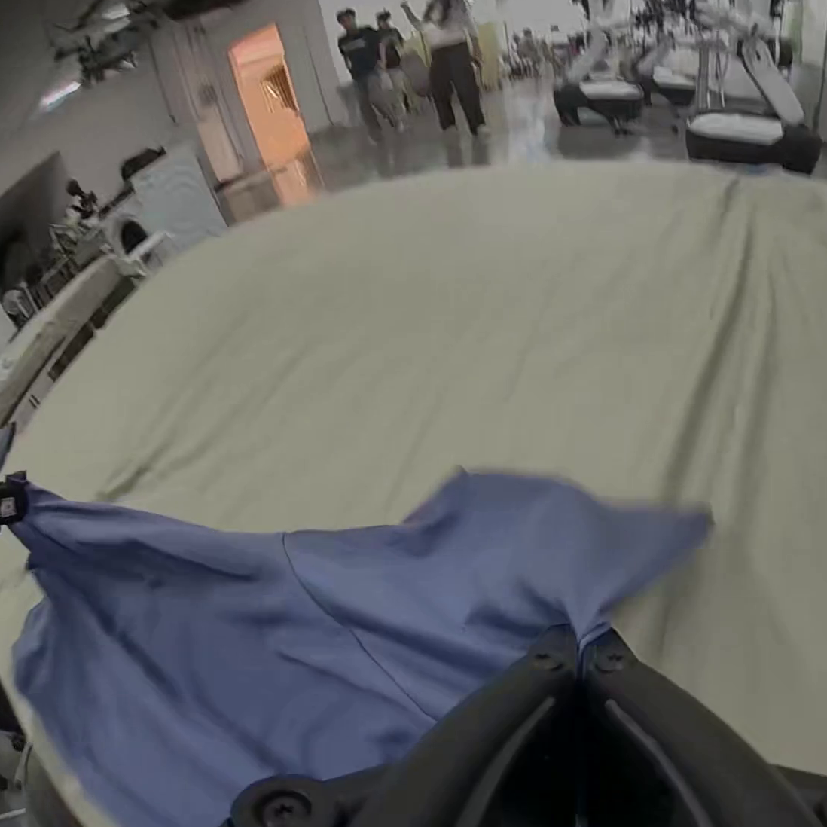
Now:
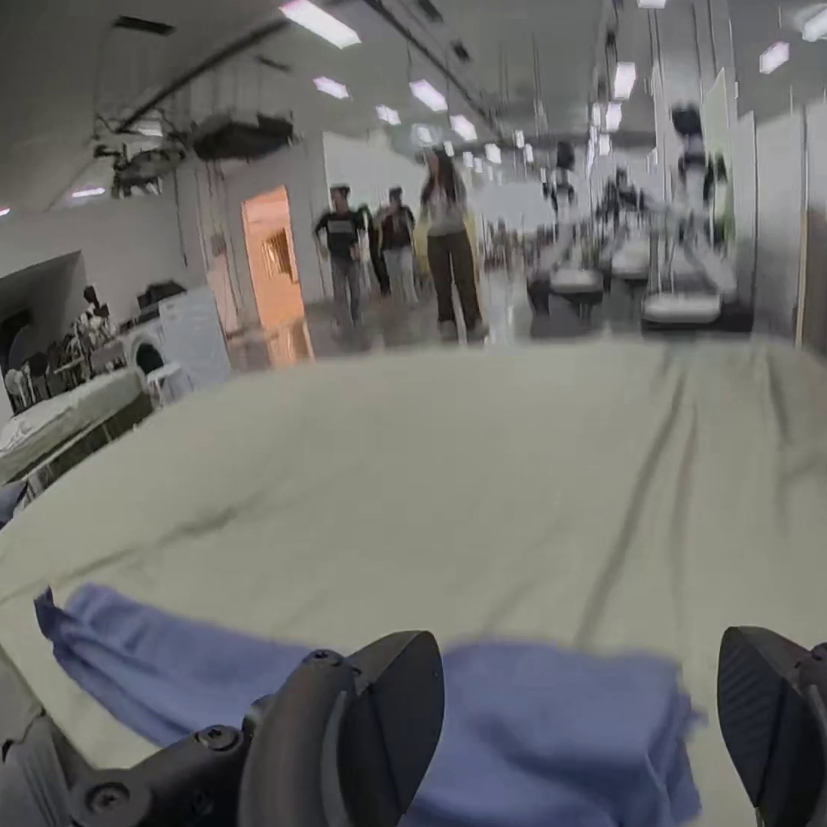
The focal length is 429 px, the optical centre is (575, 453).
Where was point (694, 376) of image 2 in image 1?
[768, 221]
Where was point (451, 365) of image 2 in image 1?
[431, 198]
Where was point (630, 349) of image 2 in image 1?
[679, 170]
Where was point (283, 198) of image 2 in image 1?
[274, 35]
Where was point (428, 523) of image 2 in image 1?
[339, 501]
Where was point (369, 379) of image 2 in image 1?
[328, 227]
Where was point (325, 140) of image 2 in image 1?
out of view
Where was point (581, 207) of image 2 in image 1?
[617, 14]
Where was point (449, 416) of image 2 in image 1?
[406, 281]
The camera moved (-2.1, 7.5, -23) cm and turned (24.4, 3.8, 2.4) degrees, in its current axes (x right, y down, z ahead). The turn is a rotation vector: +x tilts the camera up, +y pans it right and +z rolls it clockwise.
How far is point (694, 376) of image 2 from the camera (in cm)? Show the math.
In image 1: (768, 221)
Lens distortion: too large to triangulate
Estimated depth: about 84.7 cm
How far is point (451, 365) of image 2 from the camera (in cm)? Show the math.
In image 1: (431, 198)
Lens distortion: too large to triangulate
Estimated depth: about 101.7 cm
